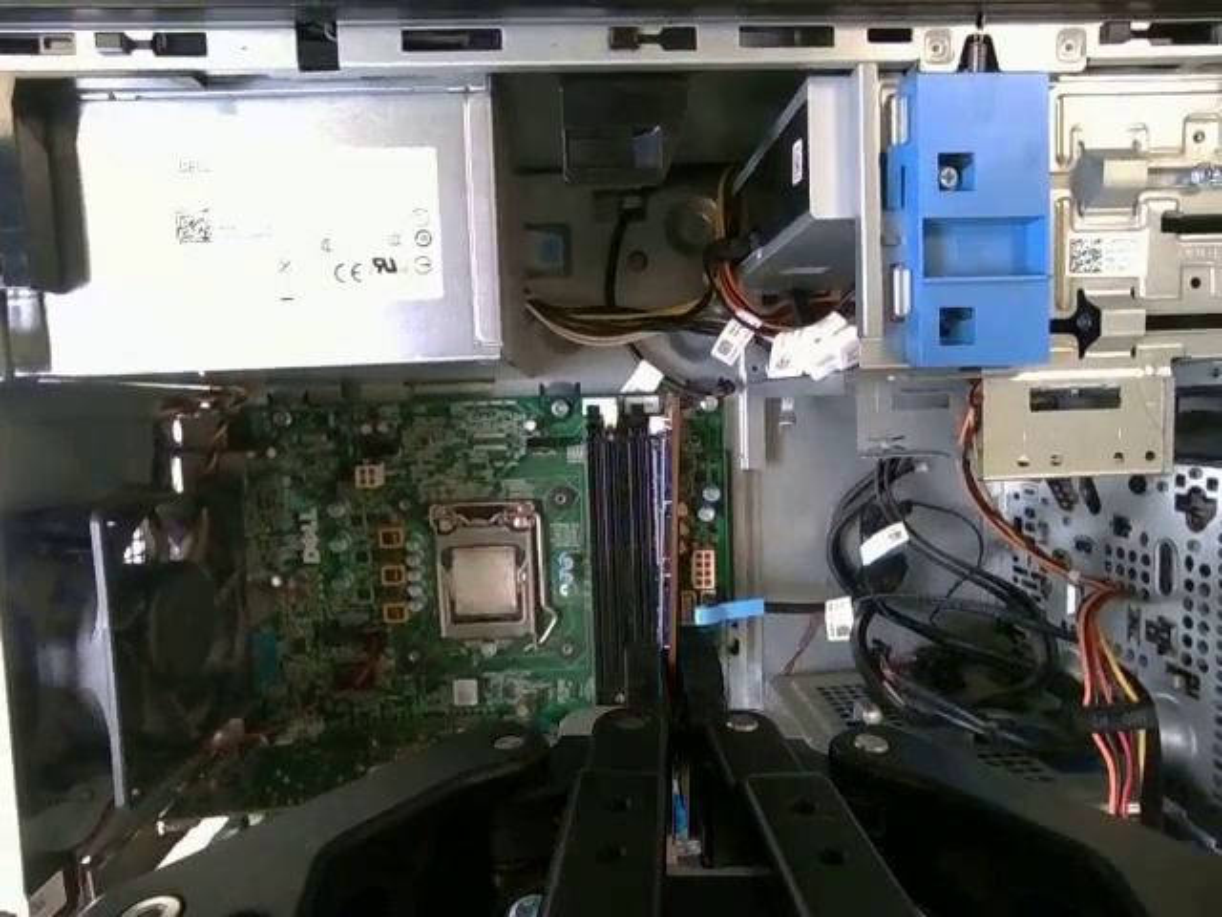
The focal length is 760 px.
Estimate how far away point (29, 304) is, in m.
0.210
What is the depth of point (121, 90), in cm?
20.7
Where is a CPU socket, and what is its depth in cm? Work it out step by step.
Location: (489, 553)
Edges: (483, 503), (494, 638)
Size in the image = √((494 - 483)² + (638 - 503)²) = 135 px
Actual size ≈ 6.6 cm
Distance = focal length · actual size / size in the image = 760 · 6.6 / 135 = 37.2 cm
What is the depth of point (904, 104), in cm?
21.4
